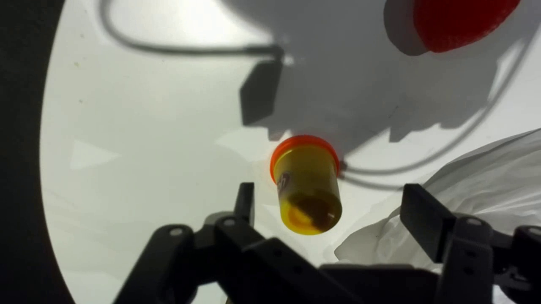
Width of the yellow cup please.
1: 6.7 cm 2: 2.0 cm 3: 3.7 cm
3: 3.7 cm

